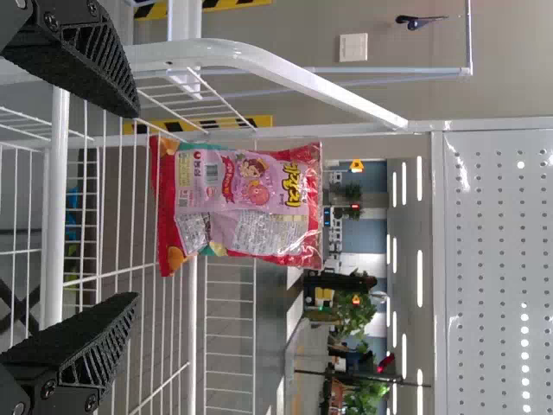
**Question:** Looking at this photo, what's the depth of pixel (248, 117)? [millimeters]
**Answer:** 1568 millimeters

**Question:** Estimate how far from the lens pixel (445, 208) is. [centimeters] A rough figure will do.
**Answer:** 44 centimeters

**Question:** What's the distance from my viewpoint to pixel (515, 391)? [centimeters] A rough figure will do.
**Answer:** 42 centimeters

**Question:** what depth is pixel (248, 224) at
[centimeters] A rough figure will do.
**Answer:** 42 centimeters

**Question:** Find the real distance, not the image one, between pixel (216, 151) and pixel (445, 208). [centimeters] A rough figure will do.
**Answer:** 31 centimeters

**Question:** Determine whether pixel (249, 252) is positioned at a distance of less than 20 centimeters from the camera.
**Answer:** No

